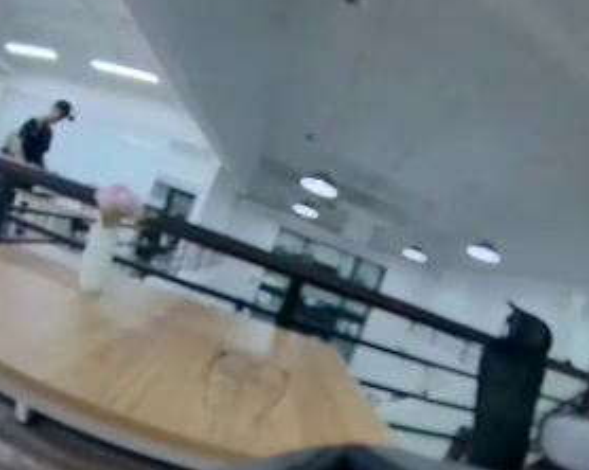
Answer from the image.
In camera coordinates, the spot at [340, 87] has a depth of 4.029 m.
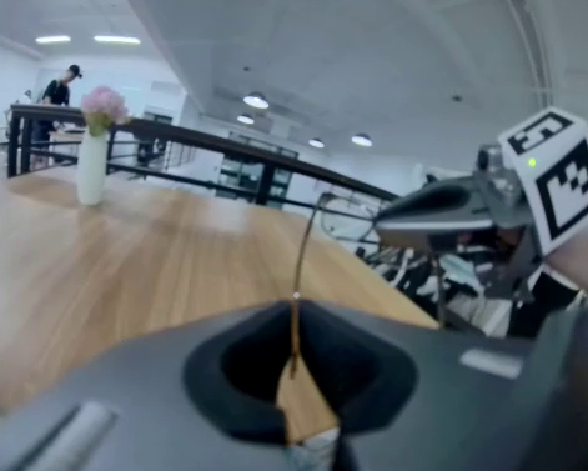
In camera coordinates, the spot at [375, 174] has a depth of 5.810 m.
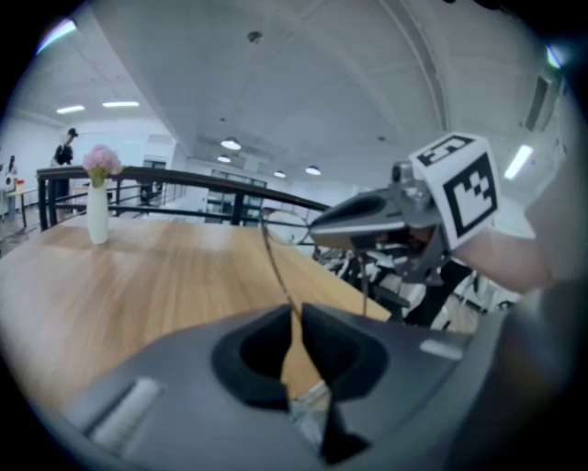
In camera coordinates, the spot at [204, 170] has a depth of 5.374 m.
